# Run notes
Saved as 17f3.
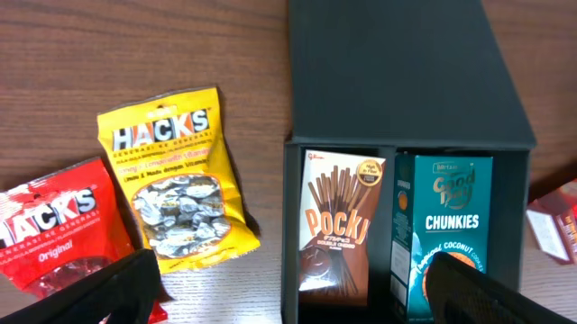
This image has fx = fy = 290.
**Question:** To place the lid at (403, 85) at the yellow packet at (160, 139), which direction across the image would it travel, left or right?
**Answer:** left

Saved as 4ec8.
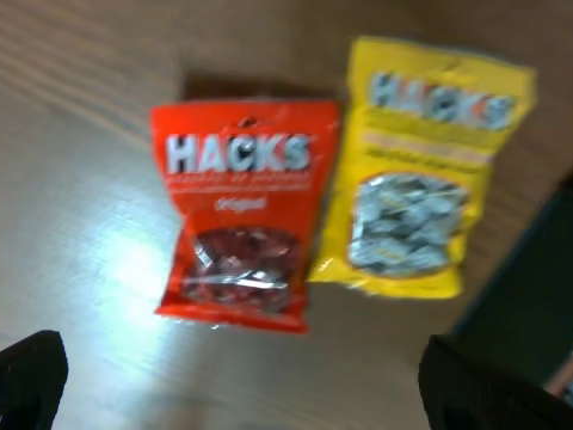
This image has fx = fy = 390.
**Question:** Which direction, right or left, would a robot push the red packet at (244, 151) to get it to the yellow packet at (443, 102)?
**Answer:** right

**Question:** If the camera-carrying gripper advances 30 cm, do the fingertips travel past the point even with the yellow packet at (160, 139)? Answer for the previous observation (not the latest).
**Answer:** yes

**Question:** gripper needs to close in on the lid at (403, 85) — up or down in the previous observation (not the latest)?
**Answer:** up

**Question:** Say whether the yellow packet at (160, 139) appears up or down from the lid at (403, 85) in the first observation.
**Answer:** down

